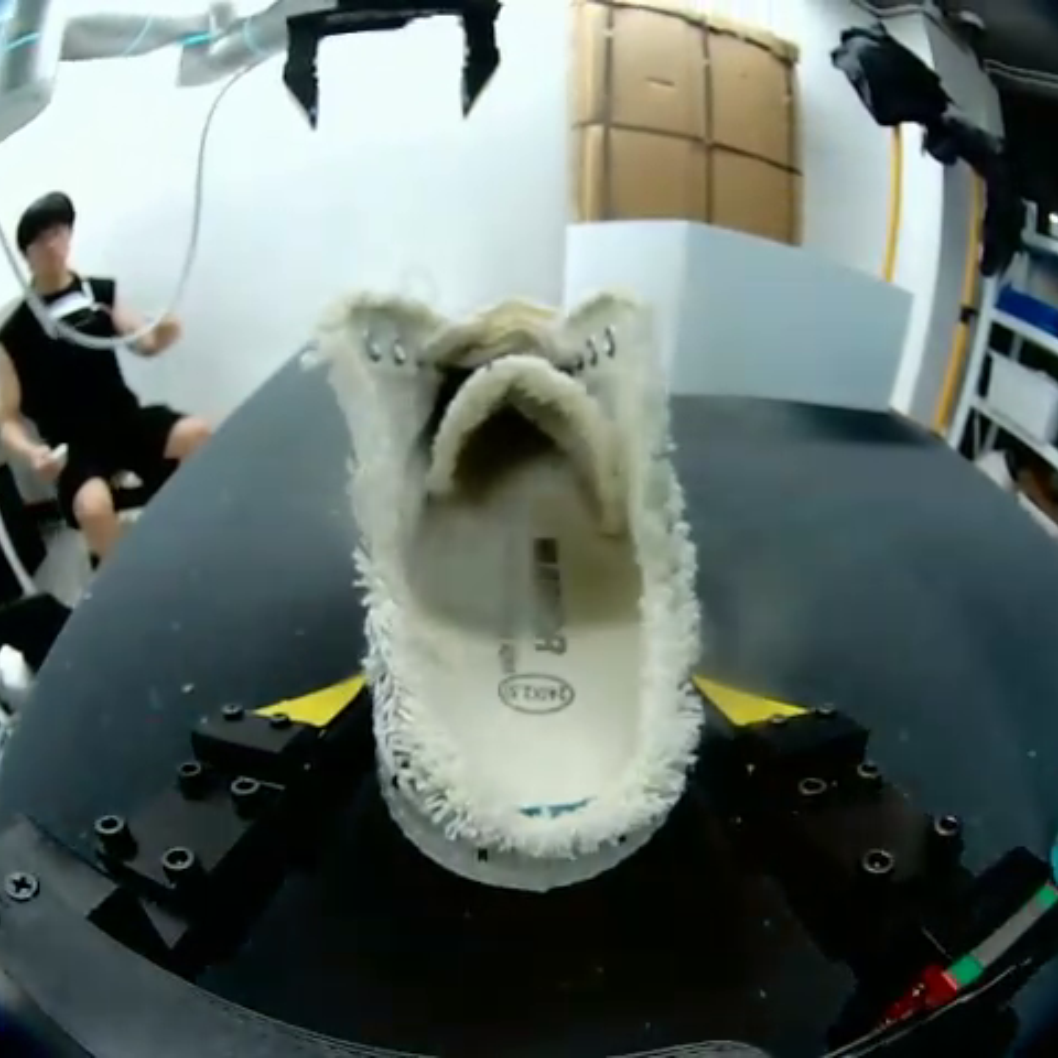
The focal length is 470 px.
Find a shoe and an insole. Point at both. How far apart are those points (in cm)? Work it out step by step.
Shoe: at (512, 552), depth ≈ 13.6 cm
Insole: at (534, 660), depth ≈ 11.1 cm
Offset in the image plane ≈ 2.6 cm
Depth offset = 13.6 - 11.1 = 2.5 cm
Distance = sqrt(offset in the image plane^2 + depth offset^2) = sqrt(2.6^2 + 2.5^2) = 3.6 cm
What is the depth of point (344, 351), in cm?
10.5
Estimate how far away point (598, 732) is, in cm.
9.4
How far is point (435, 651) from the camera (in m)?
0.11
